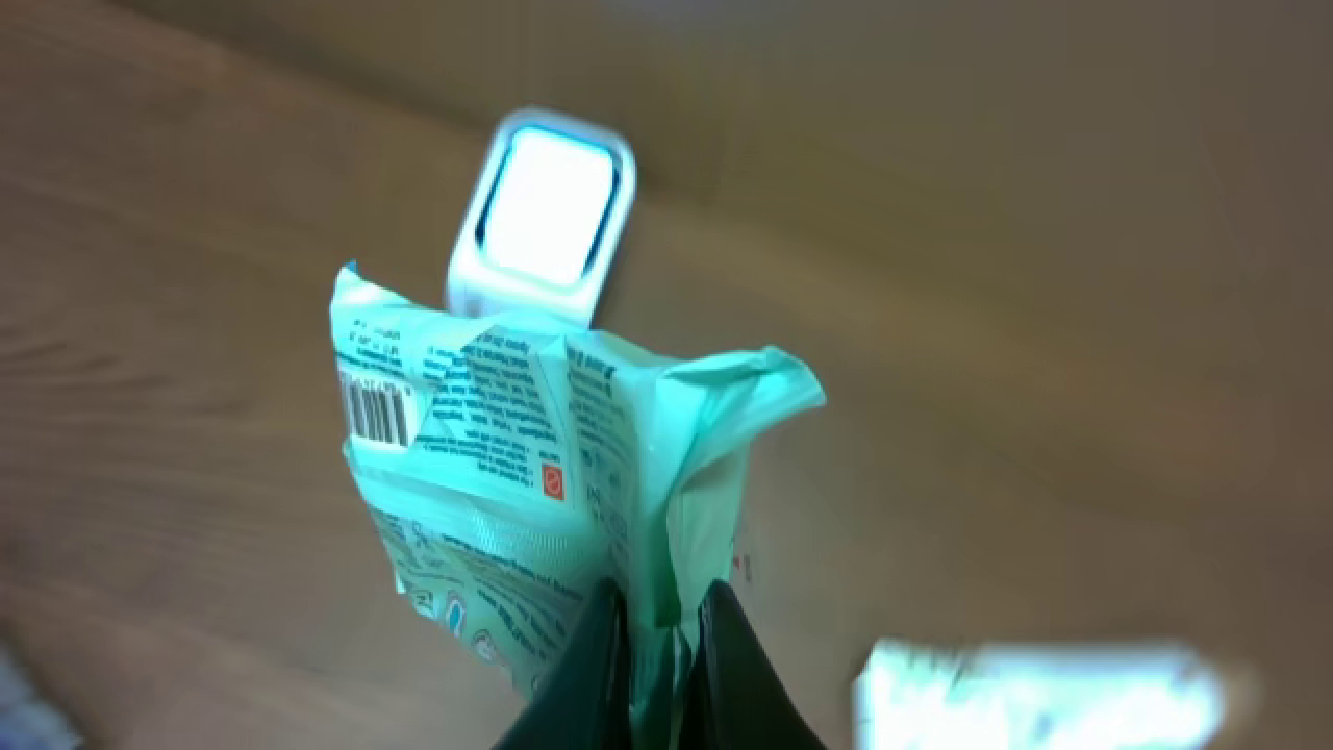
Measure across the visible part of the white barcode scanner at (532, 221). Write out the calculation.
Physical size ≈ 9.0 cm
Endpoints: (470, 200), (614, 250)
Size in pixels = √((614 - 470)² + (250 - 200)²) = 152 px
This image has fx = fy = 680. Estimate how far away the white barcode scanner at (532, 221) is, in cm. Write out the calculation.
Depth = focal length × physical size / size in pixels = 680 × 9.0 / 152 = 40.3 cm
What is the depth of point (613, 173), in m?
0.406
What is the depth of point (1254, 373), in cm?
49.4
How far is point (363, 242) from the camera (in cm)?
46.0
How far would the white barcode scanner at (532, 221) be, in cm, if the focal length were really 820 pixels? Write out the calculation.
Depth = focal length × physical size / size in pixels = 820 × 9.0 / 152 = 48.6 cm
